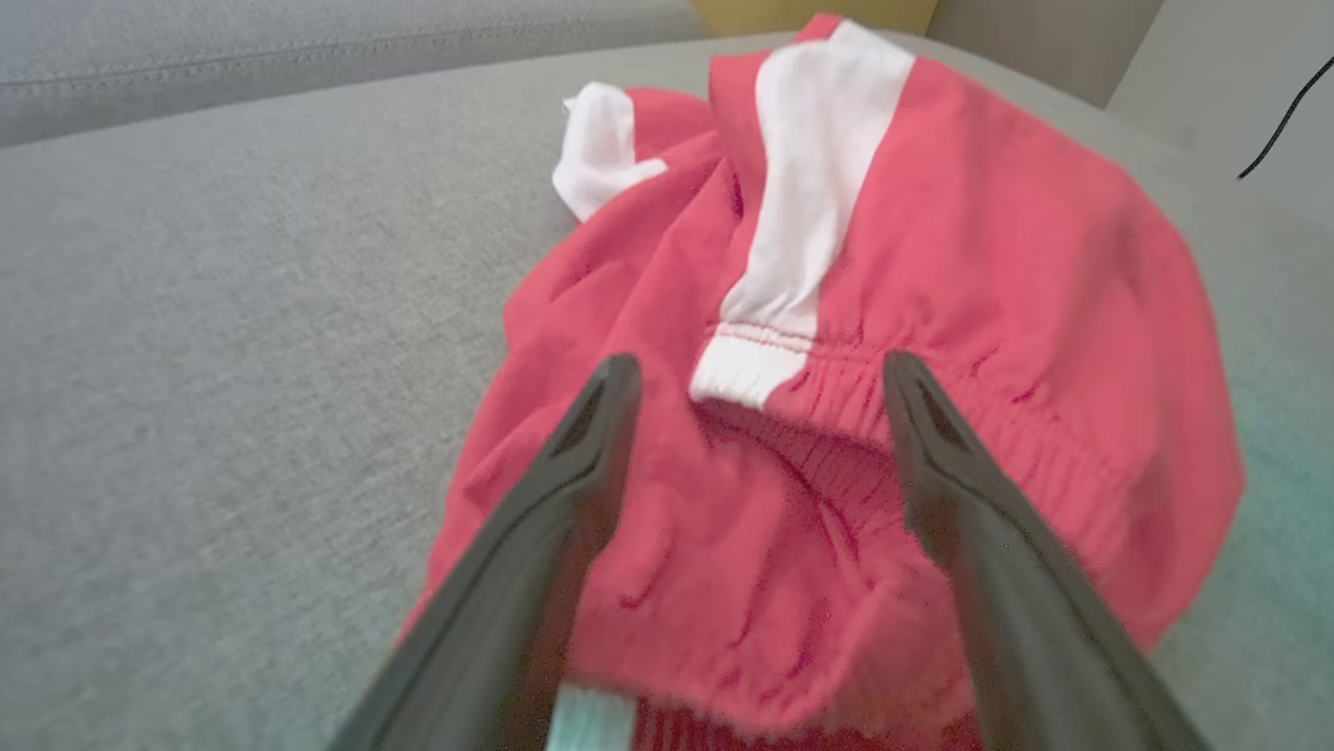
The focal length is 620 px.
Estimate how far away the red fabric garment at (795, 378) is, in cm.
13.6
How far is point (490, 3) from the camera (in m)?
0.465
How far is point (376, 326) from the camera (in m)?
0.155
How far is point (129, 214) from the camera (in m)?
0.173
